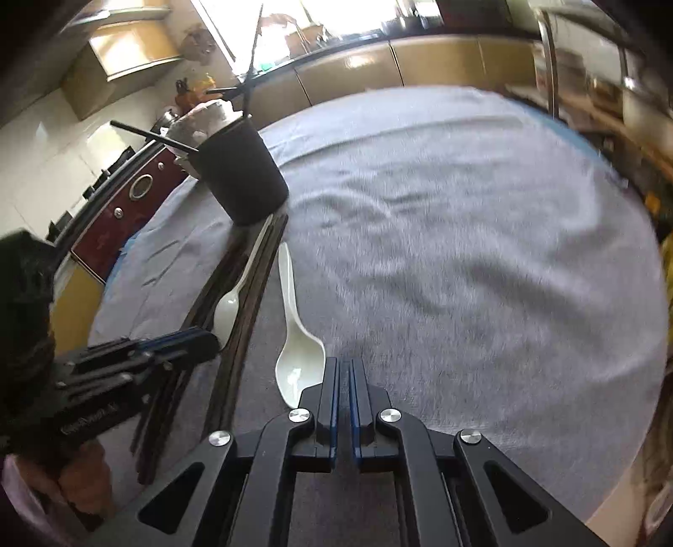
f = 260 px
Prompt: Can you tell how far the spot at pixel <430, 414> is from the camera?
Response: I'd say 10.7 centimeters.

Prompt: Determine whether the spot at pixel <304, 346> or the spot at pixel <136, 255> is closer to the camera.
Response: Going with the spot at pixel <304, 346>.

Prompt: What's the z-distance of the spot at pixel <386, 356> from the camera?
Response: I'd estimate 13.1 centimeters.

